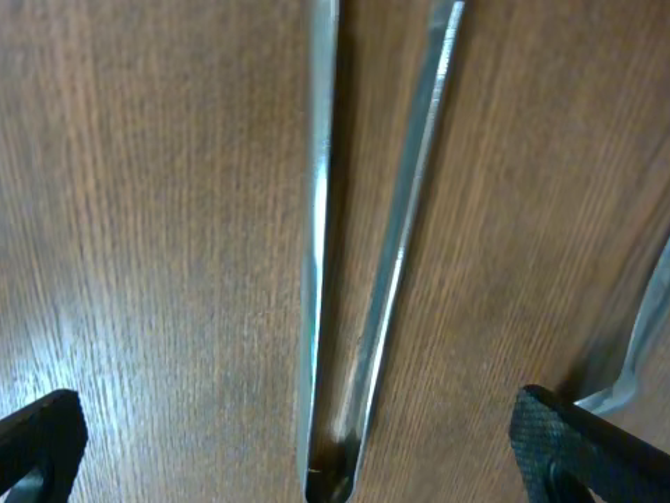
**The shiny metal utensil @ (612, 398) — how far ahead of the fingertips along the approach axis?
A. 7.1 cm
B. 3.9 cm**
A

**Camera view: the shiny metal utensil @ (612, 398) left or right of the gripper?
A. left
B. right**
B

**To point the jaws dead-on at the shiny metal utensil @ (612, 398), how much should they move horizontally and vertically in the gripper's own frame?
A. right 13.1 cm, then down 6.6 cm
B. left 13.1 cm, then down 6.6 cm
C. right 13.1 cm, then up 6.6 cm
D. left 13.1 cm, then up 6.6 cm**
A

